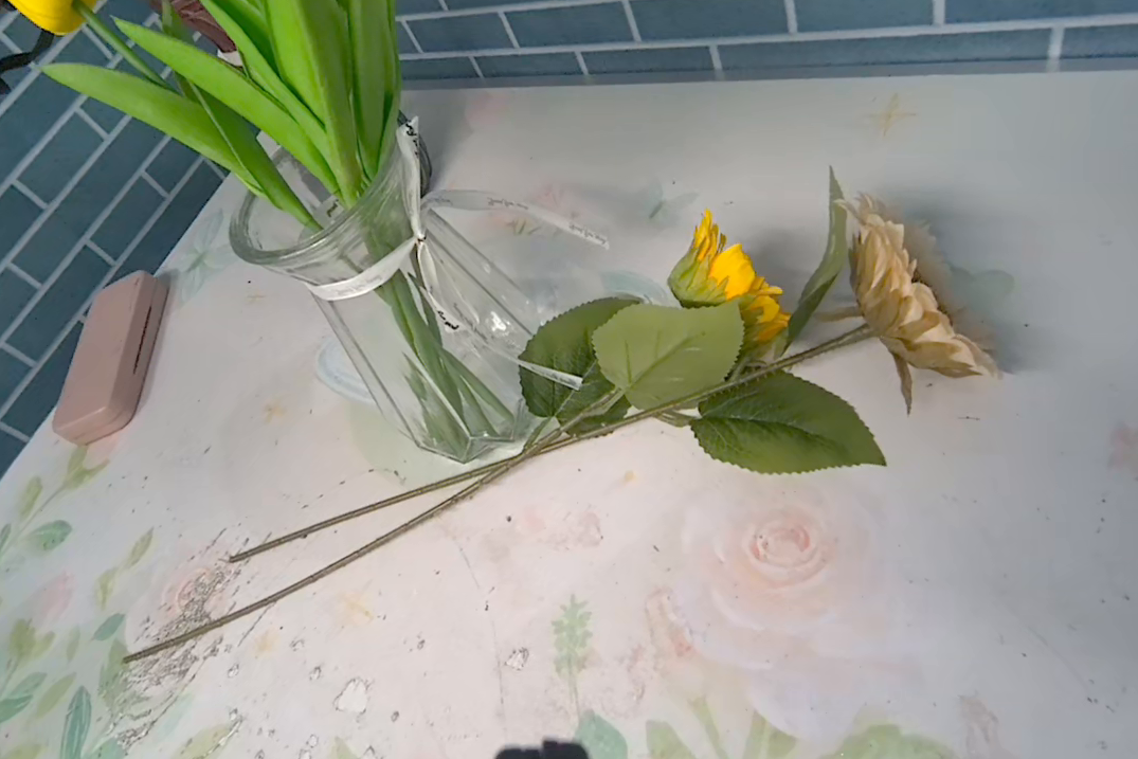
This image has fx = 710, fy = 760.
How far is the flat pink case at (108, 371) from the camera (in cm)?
62.1
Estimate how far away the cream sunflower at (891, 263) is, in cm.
30.8
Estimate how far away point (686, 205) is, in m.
0.481
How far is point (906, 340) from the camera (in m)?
0.324
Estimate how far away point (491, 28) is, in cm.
63.2
